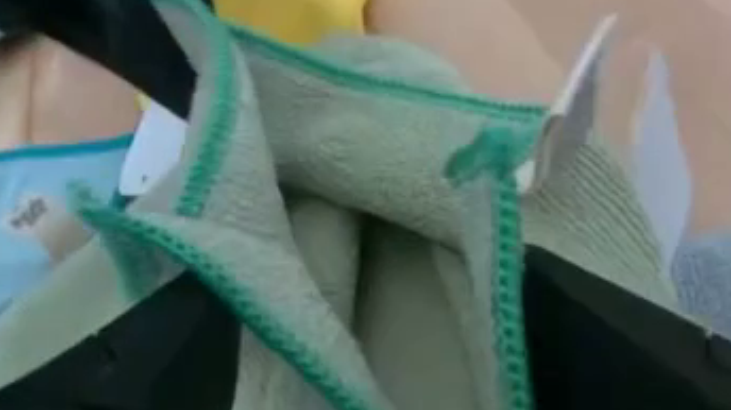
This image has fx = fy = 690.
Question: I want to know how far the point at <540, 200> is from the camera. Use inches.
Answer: 5.3in

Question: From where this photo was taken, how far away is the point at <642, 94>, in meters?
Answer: 0.213m

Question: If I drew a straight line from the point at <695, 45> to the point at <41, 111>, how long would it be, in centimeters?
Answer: 31.0cm

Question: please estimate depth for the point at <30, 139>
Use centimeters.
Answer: 34.8cm

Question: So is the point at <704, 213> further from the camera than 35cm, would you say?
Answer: no

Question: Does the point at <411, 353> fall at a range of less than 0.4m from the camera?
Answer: yes

